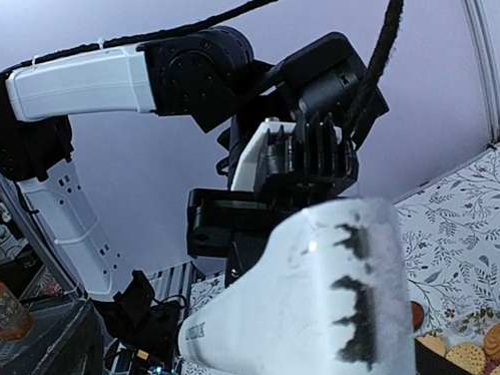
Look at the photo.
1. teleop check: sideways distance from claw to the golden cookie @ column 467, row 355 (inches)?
right: 10.3 in
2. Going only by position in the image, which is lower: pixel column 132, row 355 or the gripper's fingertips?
pixel column 132, row 355
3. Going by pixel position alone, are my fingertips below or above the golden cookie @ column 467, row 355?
above
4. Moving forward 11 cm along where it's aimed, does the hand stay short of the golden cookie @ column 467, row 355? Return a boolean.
false
